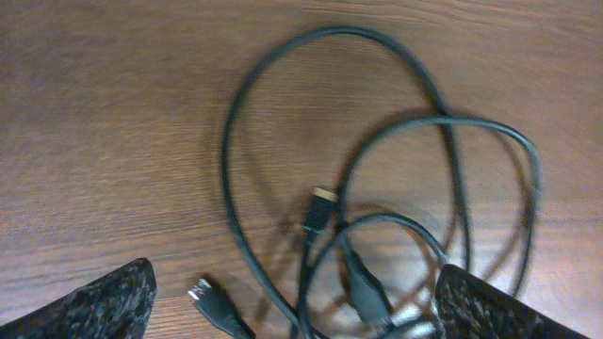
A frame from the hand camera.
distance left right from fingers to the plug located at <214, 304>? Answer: 4.8 cm to the left
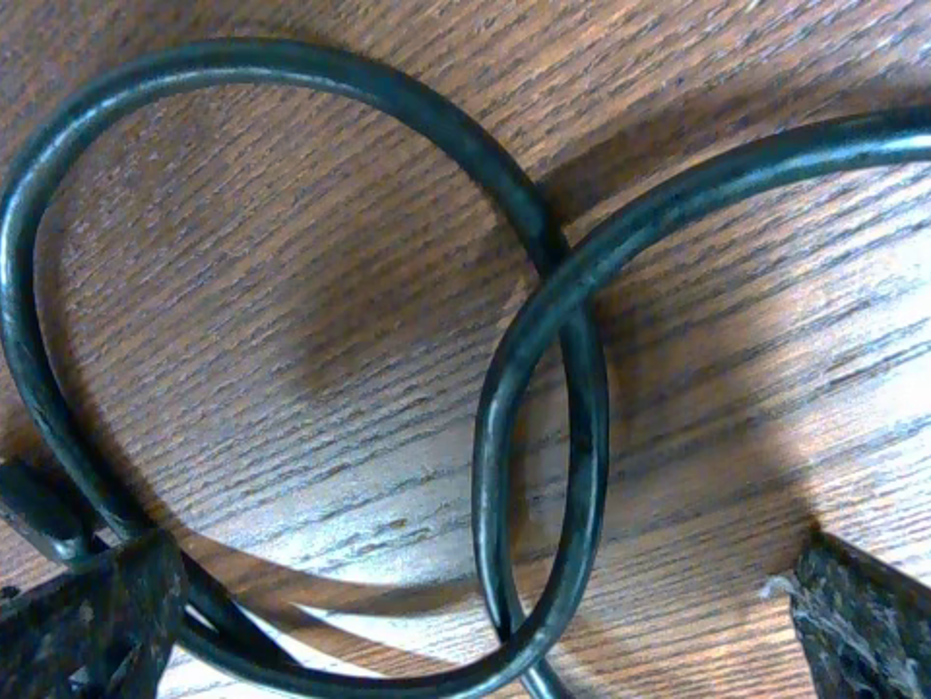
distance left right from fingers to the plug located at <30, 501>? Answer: 9.1 cm to the left
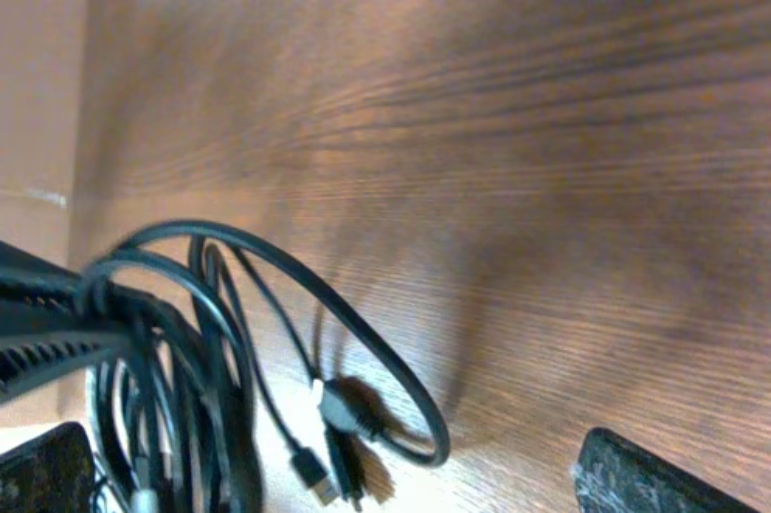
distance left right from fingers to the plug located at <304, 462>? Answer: 2.0 cm to the left
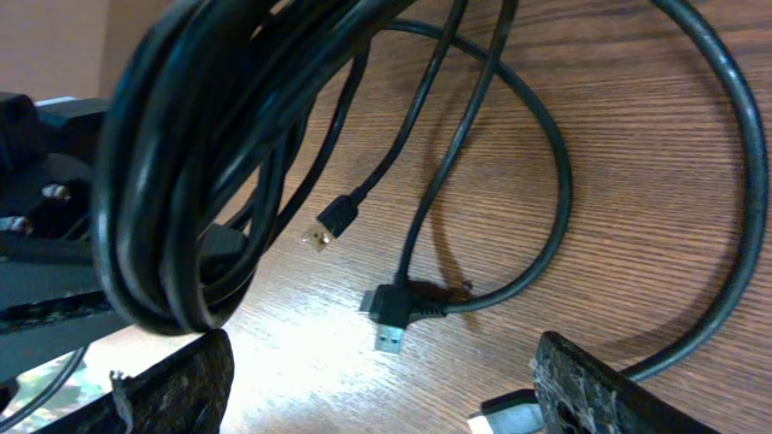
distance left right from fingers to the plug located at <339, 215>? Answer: 2.4 cm to the left
